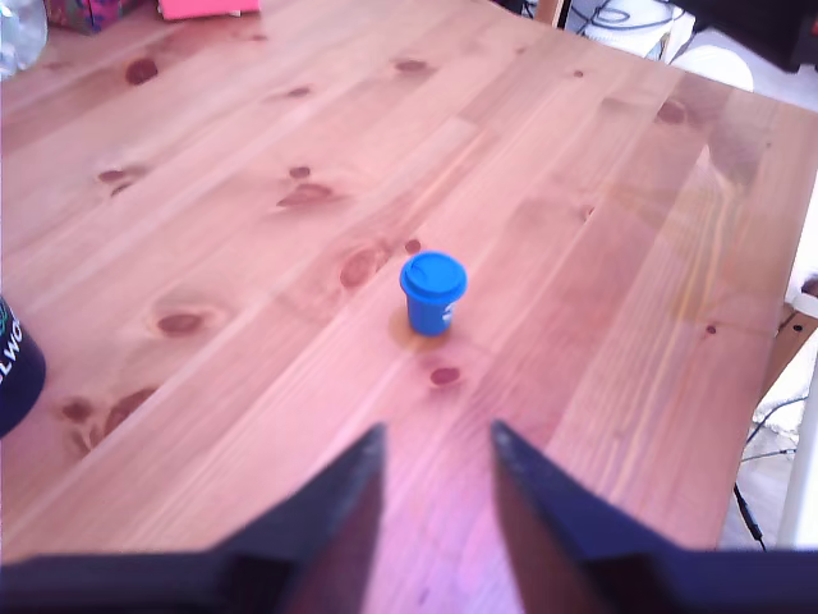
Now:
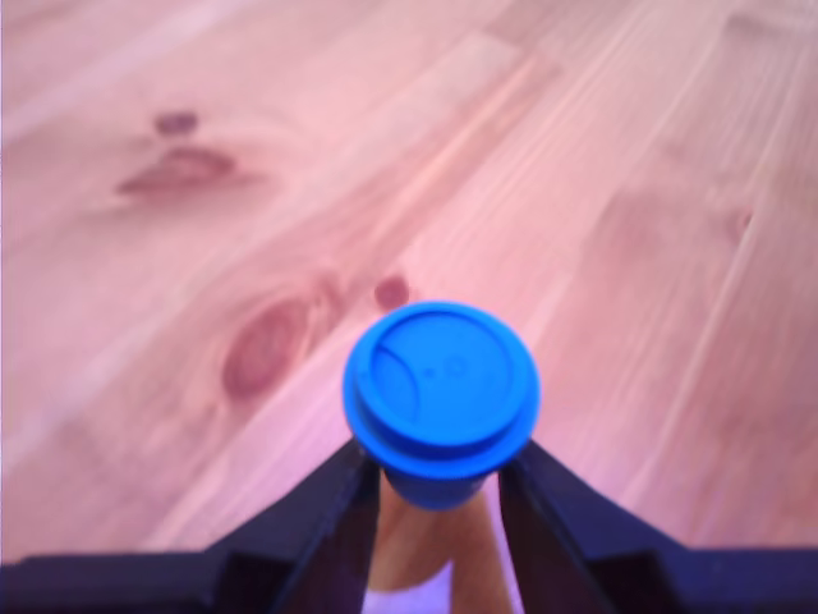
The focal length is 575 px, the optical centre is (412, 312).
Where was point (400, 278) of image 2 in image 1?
[416, 240]
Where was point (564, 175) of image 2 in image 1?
[498, 191]
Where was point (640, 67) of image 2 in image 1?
[545, 133]
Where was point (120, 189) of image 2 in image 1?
[279, 204]
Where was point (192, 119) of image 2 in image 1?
[307, 169]
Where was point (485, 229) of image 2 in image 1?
[457, 217]
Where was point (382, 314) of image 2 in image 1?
[409, 255]
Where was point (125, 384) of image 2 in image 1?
[300, 282]
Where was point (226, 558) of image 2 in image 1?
on the gripper
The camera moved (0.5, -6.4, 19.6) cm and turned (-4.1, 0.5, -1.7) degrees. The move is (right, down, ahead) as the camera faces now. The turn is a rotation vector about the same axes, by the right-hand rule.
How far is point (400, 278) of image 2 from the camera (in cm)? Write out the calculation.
In image 1: (416, 240)
Lens distortion: small
Corrected for the turn = (416, 240) rotated by (4.1, -0.5, 1.7) degrees = (414, 198)
Shift in y = 198 - 278 = -80 px
Pixels from centre = 198 - 312 = -114 px
Depth = (focal length * move down - pixels from centre * move ahead) / shift = (575 * (-6.4) - (-114) * 19.6) / (-80) = (-3680 - (-2234.4)) / (-80) = -1445.6 / (-80) = 18.1 cm
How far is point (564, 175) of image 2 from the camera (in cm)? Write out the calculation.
In image 1: (498, 191)
Lens distortion: small
Corrected for the turn = (498, 191) rotated by (4.1, -0.5, 1.7) degrees = (499, 150)
Shift in x = 499 - 564 = -65 px
Pixels from centre = 499 - 412 = 87 px
Depth = (focal length * move right - pixels from centre * move ahead) / shift = (575 * 0.5 - 87 * 19.6) / (-65) = (287.5 - 1705.2) / (-65) = -1417.7 / (-65) = 21.8 cm
